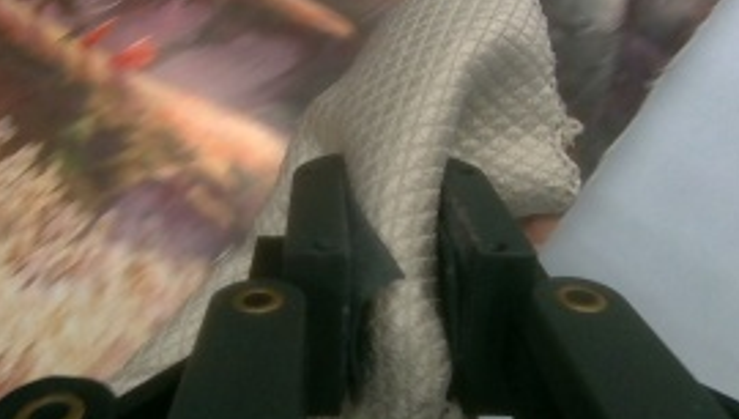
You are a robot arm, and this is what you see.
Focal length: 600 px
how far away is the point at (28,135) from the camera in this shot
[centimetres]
12.3
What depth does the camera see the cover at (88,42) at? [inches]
5.2
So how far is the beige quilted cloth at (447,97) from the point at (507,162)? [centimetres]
1.9
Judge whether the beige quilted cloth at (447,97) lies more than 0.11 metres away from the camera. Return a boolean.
false
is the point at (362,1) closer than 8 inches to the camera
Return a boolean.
true
